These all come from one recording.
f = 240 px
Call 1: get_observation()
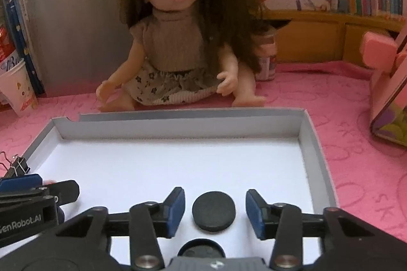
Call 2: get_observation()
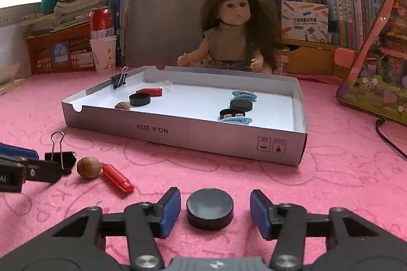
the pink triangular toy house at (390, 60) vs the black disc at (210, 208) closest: the black disc
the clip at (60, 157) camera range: 19 centimetres
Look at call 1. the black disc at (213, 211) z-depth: 17 centimetres
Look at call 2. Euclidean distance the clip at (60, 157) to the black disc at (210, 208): 15 centimetres
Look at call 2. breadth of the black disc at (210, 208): 3 centimetres
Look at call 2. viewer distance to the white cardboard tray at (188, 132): 23 centimetres
